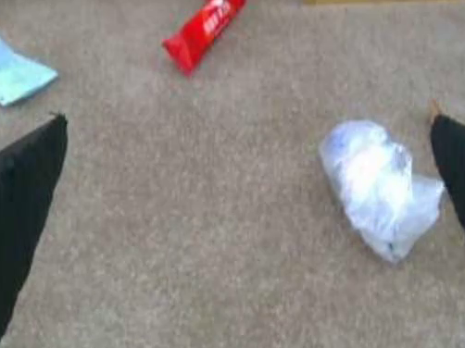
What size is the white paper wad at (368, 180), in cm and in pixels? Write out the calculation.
True size ≈ 12.7 cm
Edges: (324, 139), (424, 231)
Size in pixels = √((424 − 324)² + (231 − 139)²) = 136 px
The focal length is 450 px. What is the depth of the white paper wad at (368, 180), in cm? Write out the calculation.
Distance = focal length × true size / size in pixels = 450 × 12.7 / 136 = 42.0 cm
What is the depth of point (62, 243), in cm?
42.0
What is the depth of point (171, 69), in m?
0.64
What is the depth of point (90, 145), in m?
0.52
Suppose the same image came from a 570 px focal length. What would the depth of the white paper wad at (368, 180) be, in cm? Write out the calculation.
Distance = focal length × true size / size in pixels = 570 × 12.7 / 136 = 53.2 cm
